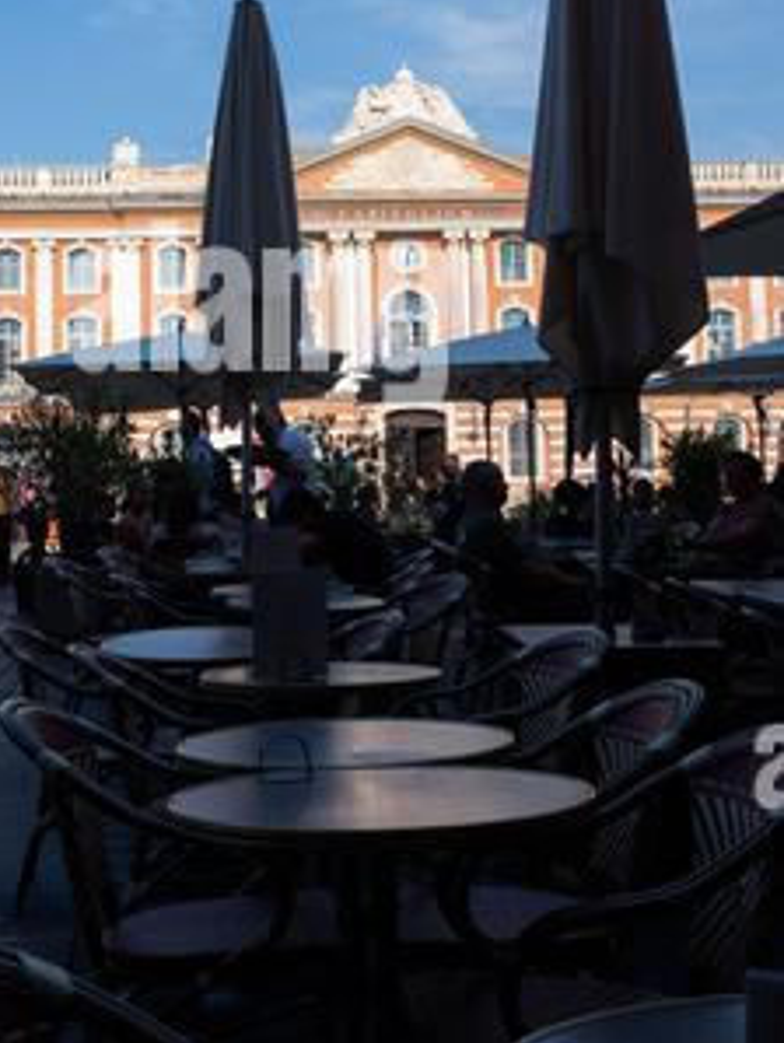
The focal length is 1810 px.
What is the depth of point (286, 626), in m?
4.168
